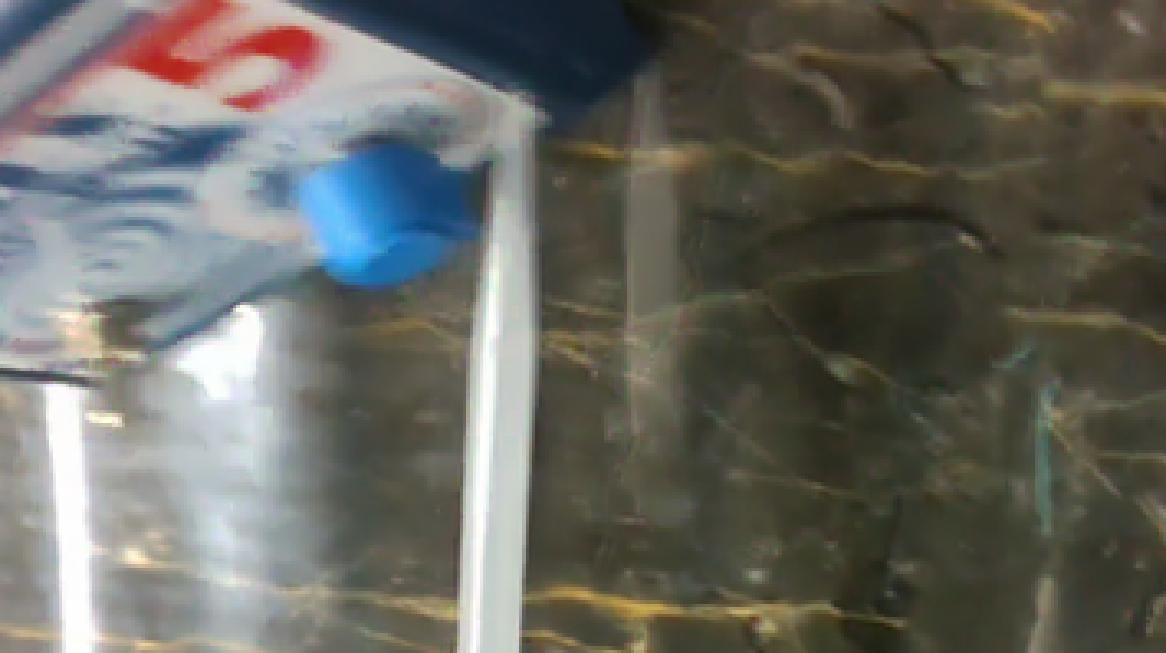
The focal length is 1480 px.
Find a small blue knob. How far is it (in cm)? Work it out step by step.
Position in the image: (385, 208)
Opposite edges: (363, 148), (415, 276)
Size in the image = √((415 - 363)² + (276 - 148)²) = 138 px
Actual size ≈ 2.2 cm
Distance = focal length · actual size / size in the image = 1480 · 2.2 / 138 = 23.6 cm
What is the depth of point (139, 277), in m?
0.249
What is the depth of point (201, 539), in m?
0.359
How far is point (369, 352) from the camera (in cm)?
32.5
